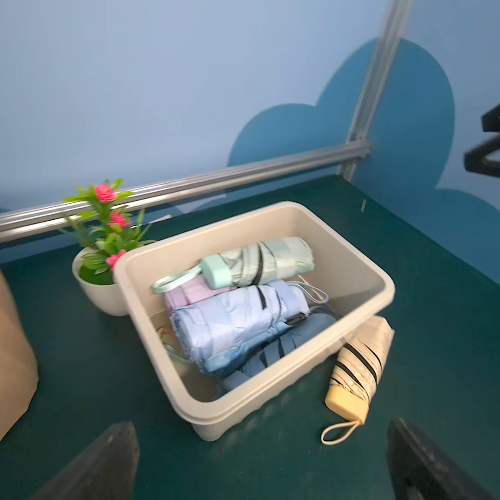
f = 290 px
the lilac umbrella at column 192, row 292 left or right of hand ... left
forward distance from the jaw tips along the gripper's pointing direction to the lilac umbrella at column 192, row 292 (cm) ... 23.4
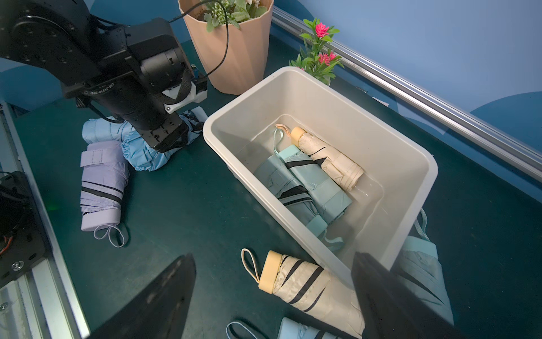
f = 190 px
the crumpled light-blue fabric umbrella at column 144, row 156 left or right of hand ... left
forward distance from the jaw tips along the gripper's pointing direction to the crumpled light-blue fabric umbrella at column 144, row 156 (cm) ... 27.4
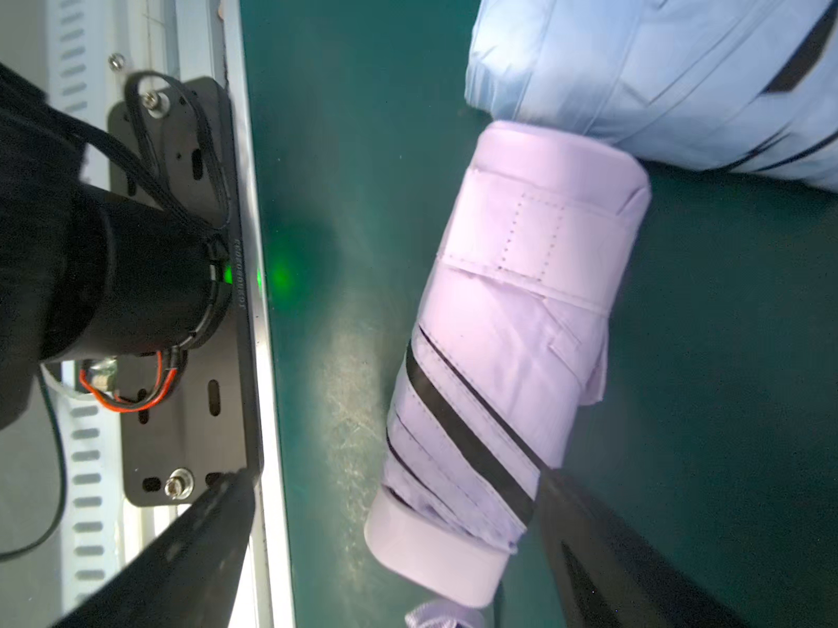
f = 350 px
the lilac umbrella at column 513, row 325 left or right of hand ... right
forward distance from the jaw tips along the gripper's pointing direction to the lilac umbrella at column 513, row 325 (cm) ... 3.8
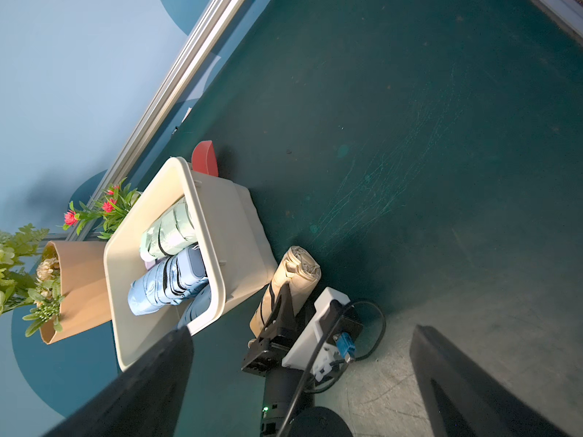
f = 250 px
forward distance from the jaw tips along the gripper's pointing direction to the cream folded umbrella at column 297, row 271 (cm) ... 20.8
